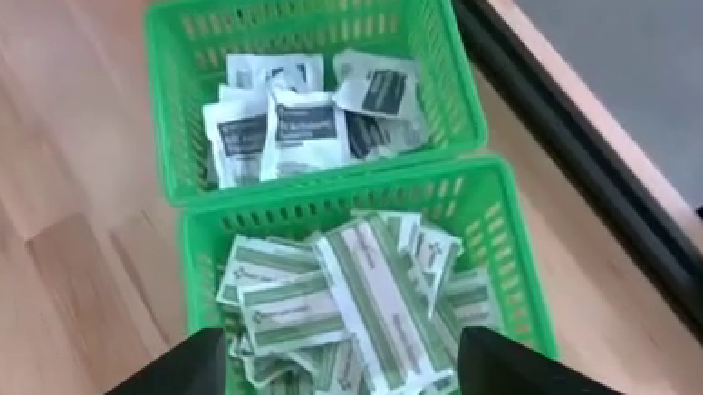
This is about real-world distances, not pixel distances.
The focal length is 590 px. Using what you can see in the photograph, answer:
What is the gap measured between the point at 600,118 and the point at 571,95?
2.0 centimetres

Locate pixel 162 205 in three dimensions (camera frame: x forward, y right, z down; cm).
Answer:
(32.3, -10.7, 0.5)

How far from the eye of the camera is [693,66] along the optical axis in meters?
1.34

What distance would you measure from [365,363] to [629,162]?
17.8 centimetres

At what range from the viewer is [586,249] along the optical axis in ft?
1.05

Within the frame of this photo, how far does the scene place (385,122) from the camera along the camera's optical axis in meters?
0.33

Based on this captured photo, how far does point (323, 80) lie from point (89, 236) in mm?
159

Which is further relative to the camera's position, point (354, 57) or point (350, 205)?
point (354, 57)

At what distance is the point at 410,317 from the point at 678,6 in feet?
4.64

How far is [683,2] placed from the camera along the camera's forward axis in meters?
1.40

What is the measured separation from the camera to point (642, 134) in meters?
1.29

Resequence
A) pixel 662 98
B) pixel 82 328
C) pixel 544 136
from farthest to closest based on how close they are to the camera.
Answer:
pixel 662 98 > pixel 544 136 > pixel 82 328

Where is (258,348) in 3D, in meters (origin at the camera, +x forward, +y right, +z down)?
(0.268, -0.044, 0.071)

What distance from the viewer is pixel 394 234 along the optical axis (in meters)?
0.27

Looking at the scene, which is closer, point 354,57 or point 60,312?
point 60,312

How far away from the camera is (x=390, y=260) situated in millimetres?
264

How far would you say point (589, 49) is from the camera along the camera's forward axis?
1.35 meters

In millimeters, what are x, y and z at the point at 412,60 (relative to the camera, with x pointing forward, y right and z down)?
(343, 33, -76)

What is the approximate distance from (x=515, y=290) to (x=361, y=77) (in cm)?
14.5

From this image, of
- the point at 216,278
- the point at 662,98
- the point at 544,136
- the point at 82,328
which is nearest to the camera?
the point at 216,278

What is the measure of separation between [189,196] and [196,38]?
0.342 feet

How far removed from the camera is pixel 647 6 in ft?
4.57

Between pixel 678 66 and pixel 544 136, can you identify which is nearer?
pixel 544 136
